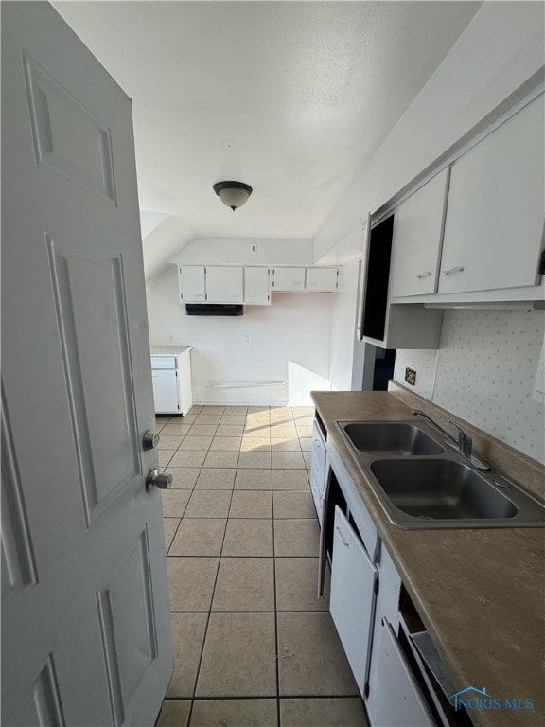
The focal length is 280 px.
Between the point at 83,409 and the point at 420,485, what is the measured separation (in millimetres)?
1337

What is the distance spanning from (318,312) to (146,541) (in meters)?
3.82

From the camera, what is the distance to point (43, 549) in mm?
526

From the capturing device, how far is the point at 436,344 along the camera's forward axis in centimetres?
161

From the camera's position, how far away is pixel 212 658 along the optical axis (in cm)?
130

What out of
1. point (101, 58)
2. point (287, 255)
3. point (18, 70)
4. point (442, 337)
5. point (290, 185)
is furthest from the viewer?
point (287, 255)

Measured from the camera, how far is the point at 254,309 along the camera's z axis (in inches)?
170

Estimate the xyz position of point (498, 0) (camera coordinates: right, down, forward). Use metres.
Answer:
(0.68, -1.09, 0.85)

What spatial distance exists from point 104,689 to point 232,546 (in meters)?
1.27

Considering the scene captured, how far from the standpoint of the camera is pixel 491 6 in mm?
879

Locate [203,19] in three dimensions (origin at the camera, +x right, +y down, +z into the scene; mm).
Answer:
(-235, -1180, 969)

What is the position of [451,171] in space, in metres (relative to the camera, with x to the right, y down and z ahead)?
(0.65, -0.70, 1.03)

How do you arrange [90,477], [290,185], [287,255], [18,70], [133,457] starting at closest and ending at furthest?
1. [18,70]
2. [90,477]
3. [133,457]
4. [290,185]
5. [287,255]

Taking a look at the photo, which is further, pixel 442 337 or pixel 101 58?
pixel 442 337

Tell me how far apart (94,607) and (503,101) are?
5.43ft

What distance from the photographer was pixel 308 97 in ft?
4.30

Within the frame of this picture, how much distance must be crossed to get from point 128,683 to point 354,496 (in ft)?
3.02

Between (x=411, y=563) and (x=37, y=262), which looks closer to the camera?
(x=37, y=262)

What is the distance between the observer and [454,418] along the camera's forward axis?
1.44 m

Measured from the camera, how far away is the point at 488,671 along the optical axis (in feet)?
1.71

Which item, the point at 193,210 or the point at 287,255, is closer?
the point at 193,210

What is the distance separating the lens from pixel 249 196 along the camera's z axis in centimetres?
244

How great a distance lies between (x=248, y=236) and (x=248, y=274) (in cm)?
57
